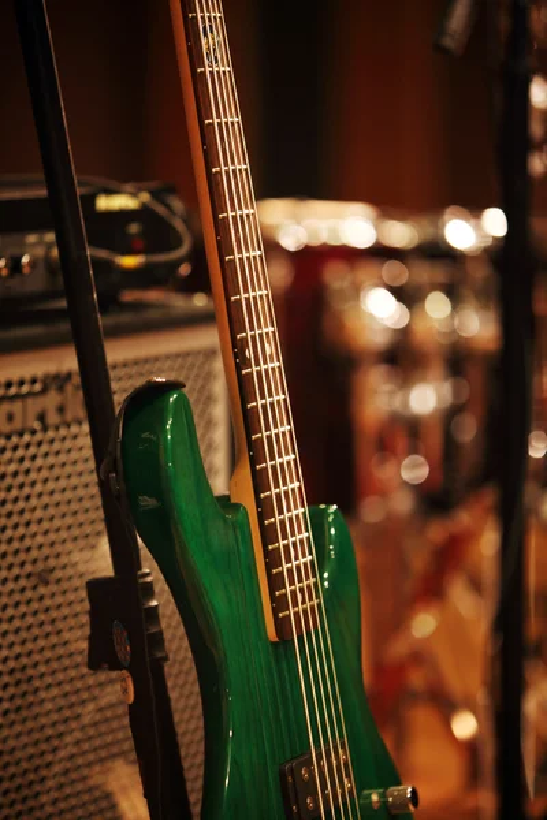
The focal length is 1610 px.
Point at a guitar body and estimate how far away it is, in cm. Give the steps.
Location: (235, 619)
Edges: (145, 390), (330, 816)
Apparent span = √((330 − 145)² + (816 − 390)²) = 464 px
Physical span ≈ 28.5 cm
Depth = focal length × physical span ÷ apparent span = 1610 × 28.5 ÷ 464 = 98.9 cm
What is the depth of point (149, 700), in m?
0.96
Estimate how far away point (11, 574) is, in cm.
114.8
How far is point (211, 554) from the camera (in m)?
0.99
